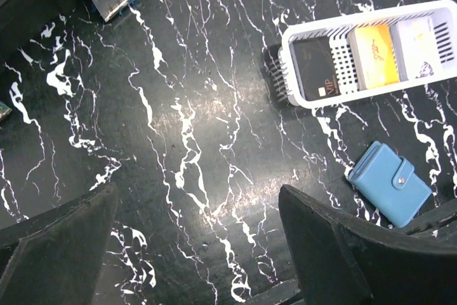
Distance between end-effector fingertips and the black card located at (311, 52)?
About 12.3 in.
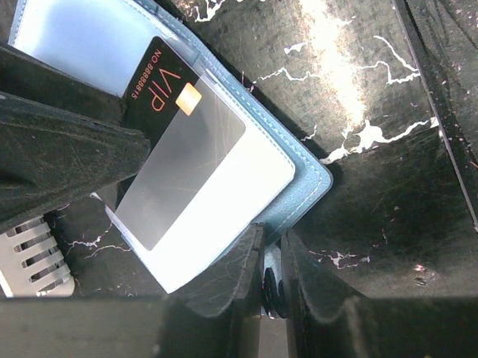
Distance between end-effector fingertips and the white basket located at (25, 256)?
About 6.0 in.
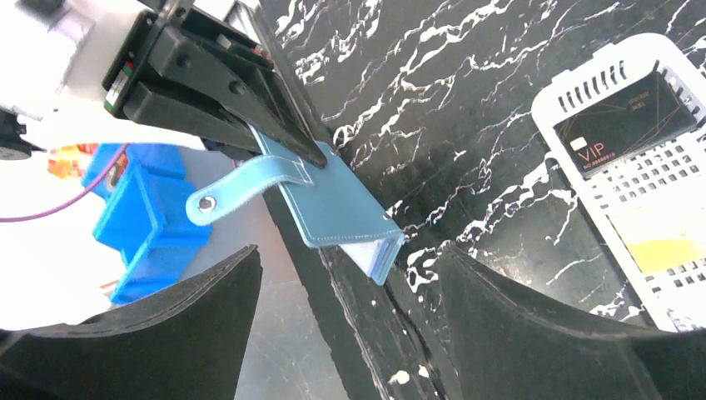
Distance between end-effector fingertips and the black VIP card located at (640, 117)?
About 11.9 in.
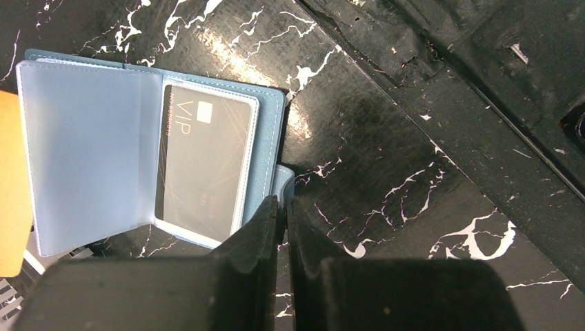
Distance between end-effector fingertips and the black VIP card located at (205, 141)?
About 2.3 in.
